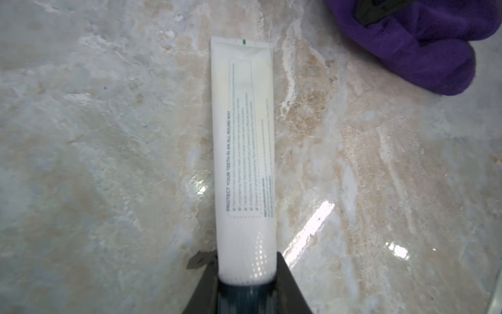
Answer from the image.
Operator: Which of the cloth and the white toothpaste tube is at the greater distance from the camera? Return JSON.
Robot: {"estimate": "cloth"}
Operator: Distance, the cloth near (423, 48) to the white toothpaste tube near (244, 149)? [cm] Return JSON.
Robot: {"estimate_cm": 17.0}
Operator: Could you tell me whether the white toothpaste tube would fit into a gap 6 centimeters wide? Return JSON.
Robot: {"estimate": true}
